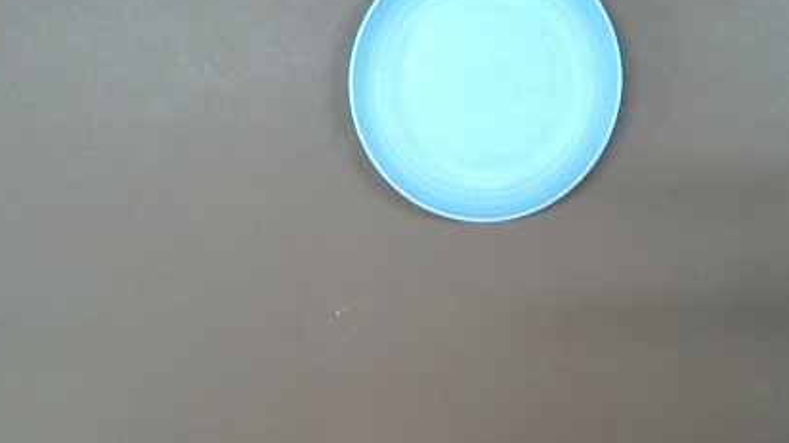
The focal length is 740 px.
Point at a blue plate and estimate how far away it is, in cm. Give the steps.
Location: (484, 81)
Edge pixels: (348, 81), (621, 81)
Apparent size = 621 - 348 = 273 px
Physical size: about 20.0 cm
Distance = focal length * physical size / apparent size = 740 * 20.0 / 273 = 54.2 cm
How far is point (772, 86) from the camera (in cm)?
55.6
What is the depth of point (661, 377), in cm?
61.9
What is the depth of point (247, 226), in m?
0.60
